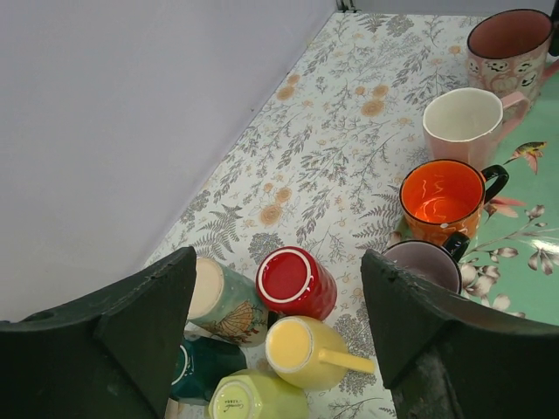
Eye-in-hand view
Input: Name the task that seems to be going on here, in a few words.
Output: Arranging or sorting mugs
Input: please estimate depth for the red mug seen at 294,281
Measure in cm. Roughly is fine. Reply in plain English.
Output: Maybe 41cm.
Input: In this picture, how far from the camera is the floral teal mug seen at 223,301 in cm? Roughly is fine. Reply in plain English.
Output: About 38cm.
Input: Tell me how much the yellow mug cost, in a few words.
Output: Can't tell from the photo.
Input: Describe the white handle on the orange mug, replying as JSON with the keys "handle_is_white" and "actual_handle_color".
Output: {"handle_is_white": false, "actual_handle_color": "black"}
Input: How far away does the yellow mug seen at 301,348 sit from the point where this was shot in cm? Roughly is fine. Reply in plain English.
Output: Close to 35cm.
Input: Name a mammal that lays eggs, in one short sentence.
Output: The platypus is a mammal that lays eggs.
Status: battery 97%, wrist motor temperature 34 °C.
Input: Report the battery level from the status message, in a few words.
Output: 97%
